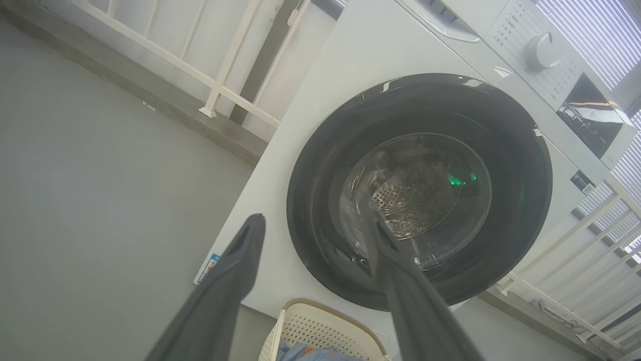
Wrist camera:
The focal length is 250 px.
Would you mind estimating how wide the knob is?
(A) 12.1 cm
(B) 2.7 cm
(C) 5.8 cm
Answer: C
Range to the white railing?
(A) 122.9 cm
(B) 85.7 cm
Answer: A
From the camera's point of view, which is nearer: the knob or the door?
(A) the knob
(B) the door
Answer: A
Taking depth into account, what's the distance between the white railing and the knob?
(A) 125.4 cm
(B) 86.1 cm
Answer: A
